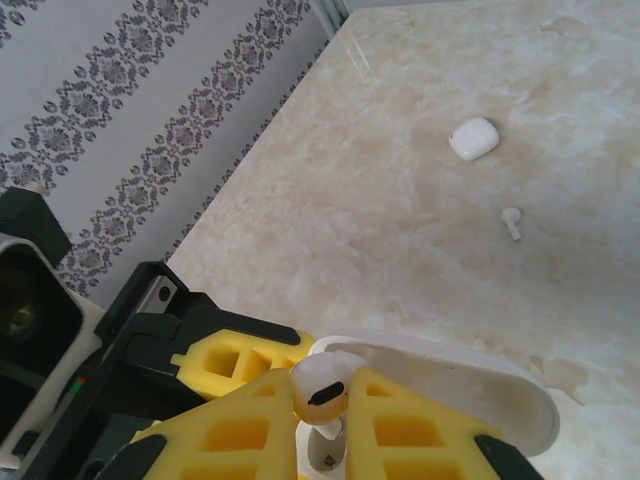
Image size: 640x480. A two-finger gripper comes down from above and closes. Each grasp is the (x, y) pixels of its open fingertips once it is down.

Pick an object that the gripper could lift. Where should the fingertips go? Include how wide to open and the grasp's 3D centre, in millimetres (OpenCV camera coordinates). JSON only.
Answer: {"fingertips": [[447, 160], [503, 127]], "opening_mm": 66, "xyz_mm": [168, -109, 425]}

